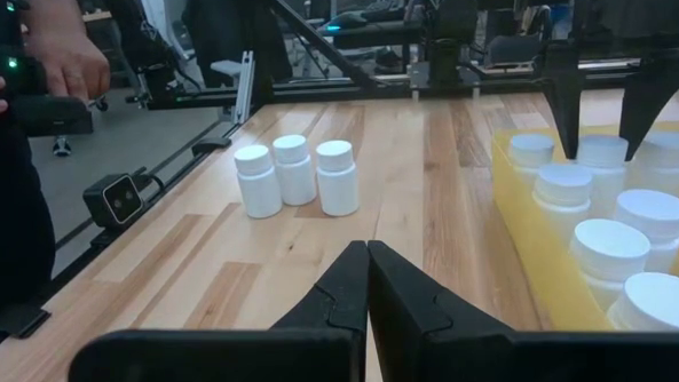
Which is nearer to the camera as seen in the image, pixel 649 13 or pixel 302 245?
pixel 649 13

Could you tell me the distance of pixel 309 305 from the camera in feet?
0.218

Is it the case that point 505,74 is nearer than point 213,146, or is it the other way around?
point 213,146

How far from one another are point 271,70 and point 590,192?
65.1cm

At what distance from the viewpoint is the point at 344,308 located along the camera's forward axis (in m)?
0.066

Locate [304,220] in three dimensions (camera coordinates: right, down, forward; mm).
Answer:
(-37, 31, 387)

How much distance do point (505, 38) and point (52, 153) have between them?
3.584 m

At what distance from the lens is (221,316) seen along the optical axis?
0.286 metres

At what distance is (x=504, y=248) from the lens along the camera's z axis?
32.0 cm

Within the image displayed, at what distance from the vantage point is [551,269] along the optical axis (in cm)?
23.8

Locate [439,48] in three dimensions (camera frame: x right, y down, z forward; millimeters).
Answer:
(177, -254, 663)

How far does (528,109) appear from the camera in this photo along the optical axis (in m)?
0.600

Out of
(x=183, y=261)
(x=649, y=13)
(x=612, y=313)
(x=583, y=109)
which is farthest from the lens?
(x=583, y=109)

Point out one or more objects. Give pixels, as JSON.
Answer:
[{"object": "person", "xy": [4, 212]}]

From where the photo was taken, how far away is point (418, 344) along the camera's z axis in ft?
0.202

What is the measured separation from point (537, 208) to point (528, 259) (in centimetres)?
5.2

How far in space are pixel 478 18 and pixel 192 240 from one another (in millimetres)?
566

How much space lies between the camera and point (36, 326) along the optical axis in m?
0.290
